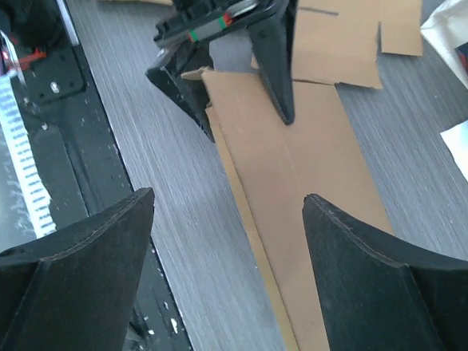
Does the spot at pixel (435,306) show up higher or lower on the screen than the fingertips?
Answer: lower
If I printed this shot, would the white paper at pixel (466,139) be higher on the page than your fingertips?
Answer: yes
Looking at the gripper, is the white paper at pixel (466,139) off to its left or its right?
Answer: right
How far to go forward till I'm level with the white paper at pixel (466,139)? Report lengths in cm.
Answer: 21.4
